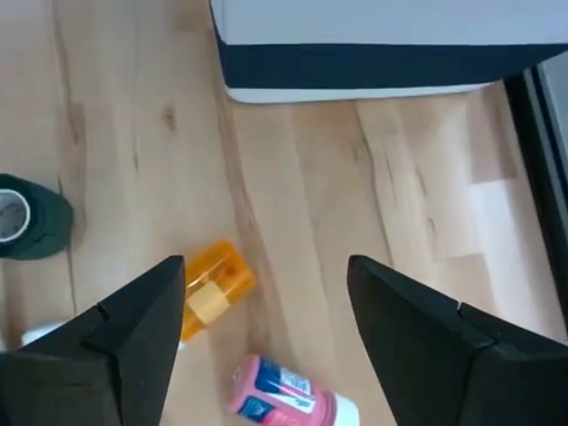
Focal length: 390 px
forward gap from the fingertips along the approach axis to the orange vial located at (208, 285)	11 centimeters
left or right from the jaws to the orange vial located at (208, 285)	Left
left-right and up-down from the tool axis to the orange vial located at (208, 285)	3 centimeters to the left, 7 centimeters down
